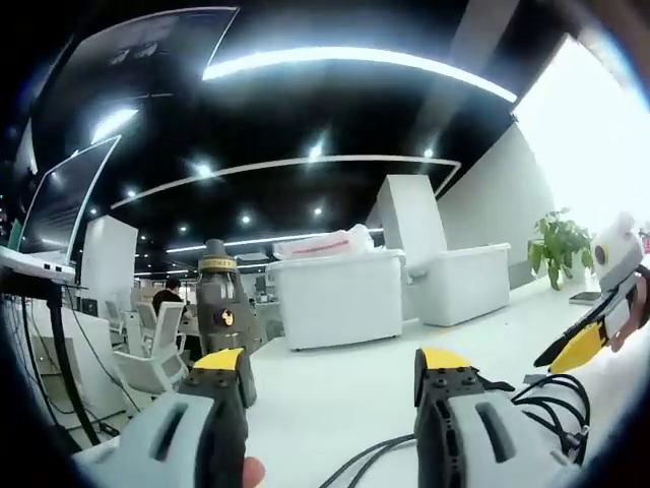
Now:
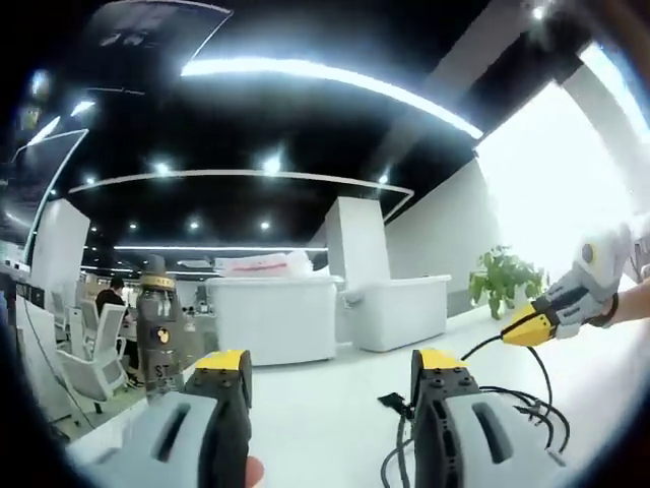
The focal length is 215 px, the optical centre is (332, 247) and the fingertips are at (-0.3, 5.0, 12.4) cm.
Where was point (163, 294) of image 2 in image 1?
[225, 276]
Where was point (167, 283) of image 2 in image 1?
[228, 264]
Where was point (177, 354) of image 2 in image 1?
[242, 337]
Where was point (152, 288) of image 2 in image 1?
[213, 271]
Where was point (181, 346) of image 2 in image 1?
[247, 328]
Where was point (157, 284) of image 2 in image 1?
[218, 266]
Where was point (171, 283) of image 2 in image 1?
[232, 264]
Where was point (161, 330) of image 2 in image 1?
[226, 313]
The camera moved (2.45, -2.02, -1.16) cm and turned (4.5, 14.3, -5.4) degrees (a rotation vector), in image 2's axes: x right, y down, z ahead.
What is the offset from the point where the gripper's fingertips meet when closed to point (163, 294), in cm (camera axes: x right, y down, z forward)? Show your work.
In image 1: (225, 276)
Lens distortion: too large to triangulate
Depth by eye ≈ 22.9 cm
Right of the camera ≈ -24.1 cm
Down from the camera ≈ 6.6 cm
Offset = (right, down, depth) - fingertips = (-24.1, 6.6, 22.9) - (-0.3, 5.0, 12.4) = (-23.8, 1.6, 10.5) cm
Between the fingers? no
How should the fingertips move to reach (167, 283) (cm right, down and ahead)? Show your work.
In image 1: (228, 264)
Lens distortion: too large to triangulate
Depth by eye ≈ 23.8 cm
Right of the camera ≈ -23.8 cm
Down from the camera ≈ 5.1 cm
Offset = (right, down, depth) - fingertips = (-23.8, 5.1, 23.8) - (-0.3, 5.0, 12.4) = (-23.5, 0.1, 11.4) cm
Between the fingers? no
